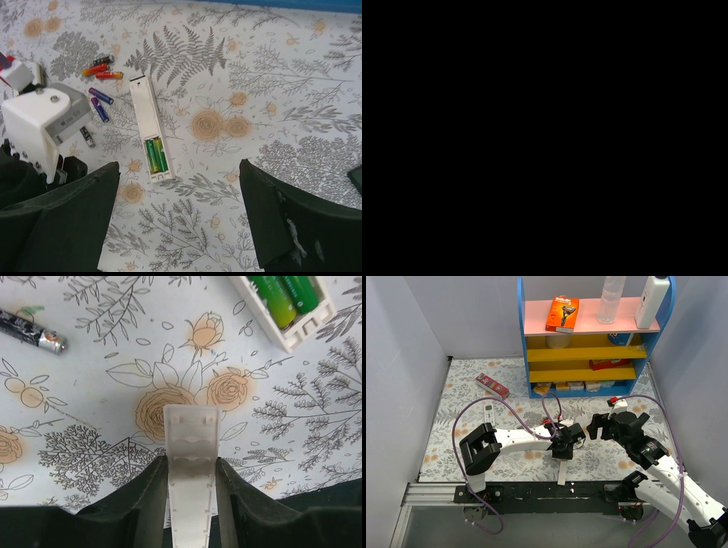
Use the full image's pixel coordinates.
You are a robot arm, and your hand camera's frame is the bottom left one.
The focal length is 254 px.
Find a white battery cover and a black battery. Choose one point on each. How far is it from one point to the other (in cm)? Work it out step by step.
White battery cover: pixel (191, 438), depth ≈ 13.5 cm
Black battery: pixel (28, 330), depth ≈ 11.7 cm
Gap in the image plane ≈ 9.2 cm
Depth gap = 13.5 − 11.7 = 1.8 cm
Distance = √(gap in the image plane² + depth gap²) = √(9.2² + 1.8²) = 9.4 cm
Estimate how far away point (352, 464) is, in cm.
21.6
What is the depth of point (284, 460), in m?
0.200
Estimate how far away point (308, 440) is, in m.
0.193
